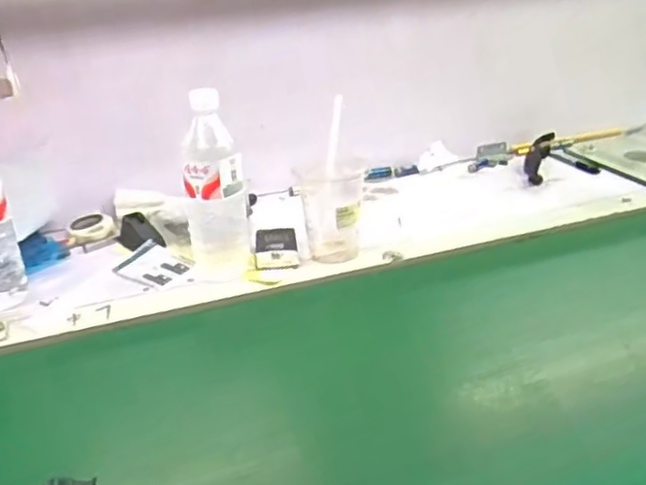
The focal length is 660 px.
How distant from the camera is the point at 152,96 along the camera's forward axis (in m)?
0.941

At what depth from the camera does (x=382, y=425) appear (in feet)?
3.117

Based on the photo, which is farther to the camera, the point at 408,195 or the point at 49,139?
the point at 408,195

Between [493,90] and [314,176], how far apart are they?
0.571 m

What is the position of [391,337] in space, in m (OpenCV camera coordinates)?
(0.096, 0.132, 0.928)

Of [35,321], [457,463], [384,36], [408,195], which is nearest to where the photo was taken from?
[35,321]

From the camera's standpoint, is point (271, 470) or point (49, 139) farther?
point (271, 470)

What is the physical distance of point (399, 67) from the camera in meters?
1.176

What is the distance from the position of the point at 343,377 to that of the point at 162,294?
0.314 m

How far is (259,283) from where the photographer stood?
793 mm

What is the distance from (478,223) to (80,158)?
0.573 m

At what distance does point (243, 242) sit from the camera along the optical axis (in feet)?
2.637

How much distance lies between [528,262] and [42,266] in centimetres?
61.6

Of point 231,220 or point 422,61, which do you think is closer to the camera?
point 231,220

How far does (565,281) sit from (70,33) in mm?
693

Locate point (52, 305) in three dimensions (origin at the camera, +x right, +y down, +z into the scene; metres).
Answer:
(-0.312, 0.072, 0.757)

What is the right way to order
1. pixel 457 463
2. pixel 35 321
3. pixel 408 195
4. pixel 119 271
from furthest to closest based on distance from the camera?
pixel 408 195, pixel 457 463, pixel 119 271, pixel 35 321

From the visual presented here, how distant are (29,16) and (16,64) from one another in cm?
6.2

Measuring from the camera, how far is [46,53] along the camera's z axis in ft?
2.752

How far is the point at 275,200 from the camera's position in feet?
3.359

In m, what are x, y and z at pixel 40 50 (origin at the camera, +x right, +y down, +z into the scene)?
(-0.359, -0.243, 0.833)

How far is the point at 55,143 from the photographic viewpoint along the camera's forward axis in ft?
2.918

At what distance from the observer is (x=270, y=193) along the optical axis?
3.418ft
